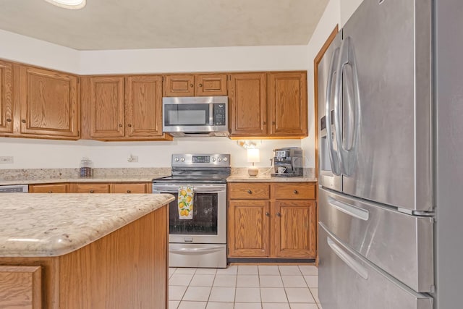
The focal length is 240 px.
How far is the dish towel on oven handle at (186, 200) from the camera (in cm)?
248.6
